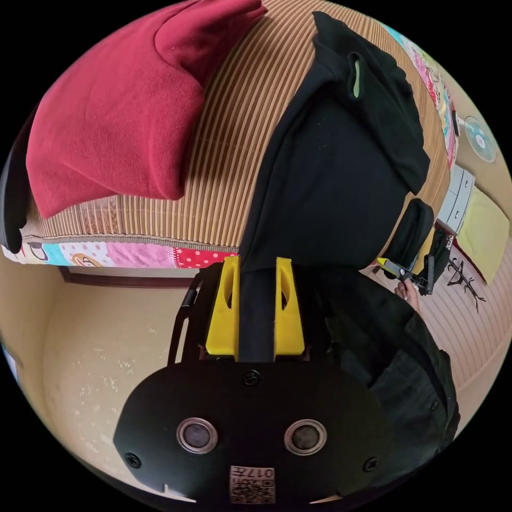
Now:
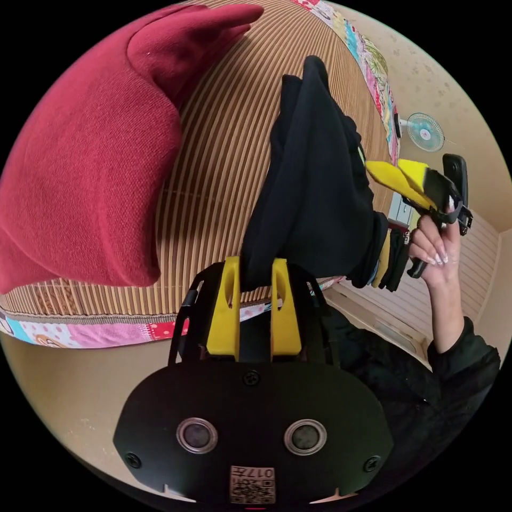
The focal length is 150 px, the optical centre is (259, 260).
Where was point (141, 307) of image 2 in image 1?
[171, 231]
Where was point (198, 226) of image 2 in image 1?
[225, 169]
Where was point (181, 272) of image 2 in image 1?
[207, 207]
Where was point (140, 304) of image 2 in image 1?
[171, 228]
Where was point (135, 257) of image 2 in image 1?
[167, 173]
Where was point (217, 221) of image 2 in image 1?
[243, 166]
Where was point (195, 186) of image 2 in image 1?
[225, 137]
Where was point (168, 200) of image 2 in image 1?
[202, 146]
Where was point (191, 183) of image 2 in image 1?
[222, 134]
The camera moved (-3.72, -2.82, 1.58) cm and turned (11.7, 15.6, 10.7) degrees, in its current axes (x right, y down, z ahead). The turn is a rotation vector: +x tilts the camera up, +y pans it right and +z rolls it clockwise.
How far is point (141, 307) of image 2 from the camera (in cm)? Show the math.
Match in image 1: (171, 231)
Lens distortion: too large to triangulate
Depth by eye ≈ 12.3 cm
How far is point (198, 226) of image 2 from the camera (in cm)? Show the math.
Match in image 1: (225, 169)
Lens distortion: too large to triangulate
Depth by eye ≈ 13.1 cm
